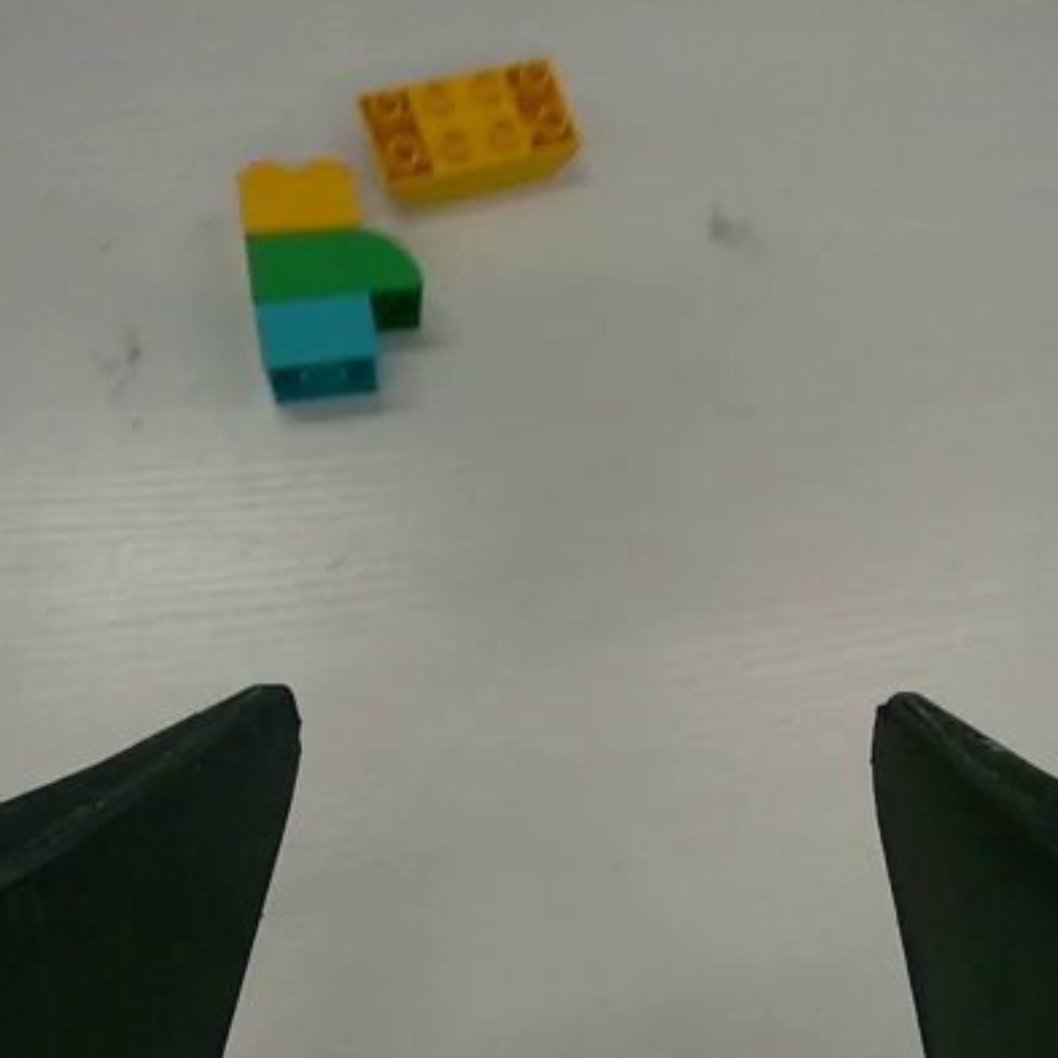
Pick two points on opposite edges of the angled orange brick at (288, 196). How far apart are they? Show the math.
Actual span ≈ 3.1 cm
Edges: (241, 199), (354, 194)
Span in the image = √((354 − 241)² + (199 − 194)²) = 113 px
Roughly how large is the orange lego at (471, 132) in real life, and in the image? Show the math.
Actual span ≈ 6.2 cm
Edges: (377, 155), (565, 110)
Span in the image = √((565 − 377)² + (155 − 110)²) = 193 px
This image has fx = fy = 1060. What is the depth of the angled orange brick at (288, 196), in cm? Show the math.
Depth = focal length × actual span / span in the image = 1060 × 3.1 / 113 = 29.1 cm
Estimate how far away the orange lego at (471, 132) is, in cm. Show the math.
Depth = focal length × actual span / span in the image = 1060 × 6.2 / 193 = 34.1 cm
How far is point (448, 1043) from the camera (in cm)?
29.6
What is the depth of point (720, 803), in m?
0.325
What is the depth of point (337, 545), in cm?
31.5
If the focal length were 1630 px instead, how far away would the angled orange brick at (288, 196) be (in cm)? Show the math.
Depth = focal length × actual span / span in the image = 1630 × 3.1 / 113 = 44.7 cm
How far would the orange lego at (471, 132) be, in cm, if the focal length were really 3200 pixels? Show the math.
Depth = focal length × actual span / span in the image = 3200 × 6.2 / 193 = 102.8 cm
